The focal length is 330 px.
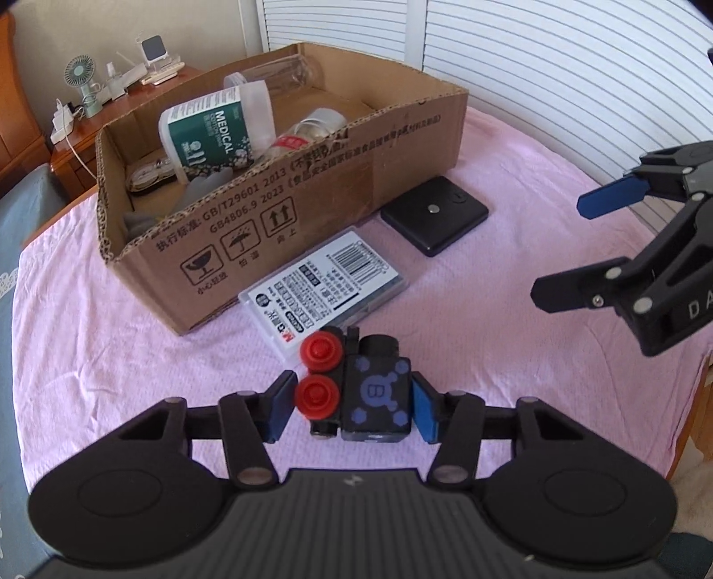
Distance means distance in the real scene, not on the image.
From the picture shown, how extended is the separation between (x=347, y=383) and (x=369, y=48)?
82.8 centimetres

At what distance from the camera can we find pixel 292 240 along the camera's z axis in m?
0.191

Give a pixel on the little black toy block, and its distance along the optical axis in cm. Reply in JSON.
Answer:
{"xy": [361, 392], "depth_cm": 13.1}

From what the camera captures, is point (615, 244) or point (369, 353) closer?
point (369, 353)

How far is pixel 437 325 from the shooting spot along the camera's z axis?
18.2cm

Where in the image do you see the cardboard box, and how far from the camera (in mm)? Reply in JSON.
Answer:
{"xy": [285, 209], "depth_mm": 170}

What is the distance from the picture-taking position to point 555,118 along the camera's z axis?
40.1 centimetres

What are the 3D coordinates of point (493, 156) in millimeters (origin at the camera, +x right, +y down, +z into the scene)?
(134, -135, 273)

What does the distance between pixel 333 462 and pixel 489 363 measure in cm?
9.7

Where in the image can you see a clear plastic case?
[325,292]

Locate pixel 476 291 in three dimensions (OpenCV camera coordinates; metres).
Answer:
(0.077, -0.005, 0.194)

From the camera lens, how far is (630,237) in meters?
0.215

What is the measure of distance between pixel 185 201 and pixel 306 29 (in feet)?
3.146

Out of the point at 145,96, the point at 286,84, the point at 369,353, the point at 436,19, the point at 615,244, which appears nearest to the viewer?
the point at 369,353

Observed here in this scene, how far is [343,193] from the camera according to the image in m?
0.192

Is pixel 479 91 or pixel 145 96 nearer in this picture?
pixel 479 91

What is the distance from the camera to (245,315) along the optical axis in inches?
7.48

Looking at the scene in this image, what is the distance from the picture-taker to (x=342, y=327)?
7.06 inches

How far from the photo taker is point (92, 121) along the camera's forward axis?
1.966 feet

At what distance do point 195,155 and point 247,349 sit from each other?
147mm
